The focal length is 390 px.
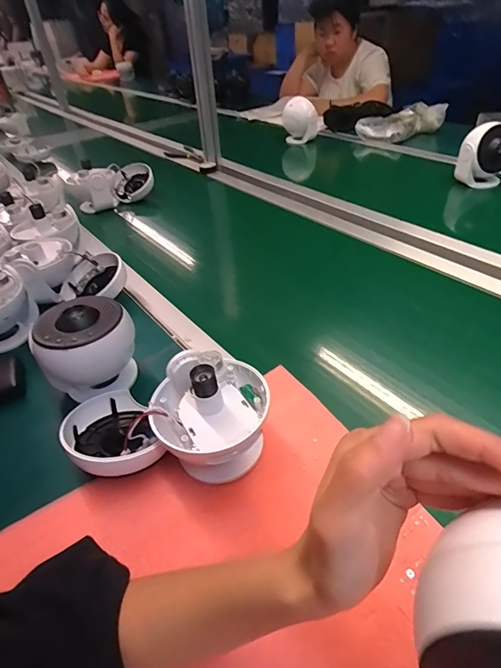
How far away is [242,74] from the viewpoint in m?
1.935

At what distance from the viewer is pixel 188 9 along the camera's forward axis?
92.2 cm

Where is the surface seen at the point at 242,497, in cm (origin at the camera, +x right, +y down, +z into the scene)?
(-0.8, 16.8, 39.8)

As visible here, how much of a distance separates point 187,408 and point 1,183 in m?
0.987

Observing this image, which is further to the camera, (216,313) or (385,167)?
(385,167)

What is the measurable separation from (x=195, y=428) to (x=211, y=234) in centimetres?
107.8

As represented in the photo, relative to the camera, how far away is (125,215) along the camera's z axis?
103.1 cm

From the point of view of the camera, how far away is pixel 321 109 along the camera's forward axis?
4.658ft

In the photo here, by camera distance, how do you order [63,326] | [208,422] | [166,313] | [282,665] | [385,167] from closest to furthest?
1. [282,665]
2. [208,422]
3. [63,326]
4. [166,313]
5. [385,167]

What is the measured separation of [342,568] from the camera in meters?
0.158

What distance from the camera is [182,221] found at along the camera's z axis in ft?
4.123

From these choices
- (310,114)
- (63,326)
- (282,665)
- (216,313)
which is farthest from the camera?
(216,313)

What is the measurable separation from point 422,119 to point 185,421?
138.1cm

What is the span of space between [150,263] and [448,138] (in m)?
1.094

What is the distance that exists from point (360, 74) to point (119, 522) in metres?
1.877

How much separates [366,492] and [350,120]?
1.650 m

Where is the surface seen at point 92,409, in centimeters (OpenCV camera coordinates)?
(-18.2, 8.7, 44.8)

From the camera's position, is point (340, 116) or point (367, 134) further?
point (340, 116)

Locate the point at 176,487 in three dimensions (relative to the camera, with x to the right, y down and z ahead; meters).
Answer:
(-0.075, 0.155, 0.394)

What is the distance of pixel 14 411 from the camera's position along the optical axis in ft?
1.680

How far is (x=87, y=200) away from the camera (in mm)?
1010

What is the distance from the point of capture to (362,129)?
1300mm

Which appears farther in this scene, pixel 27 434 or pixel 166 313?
pixel 166 313
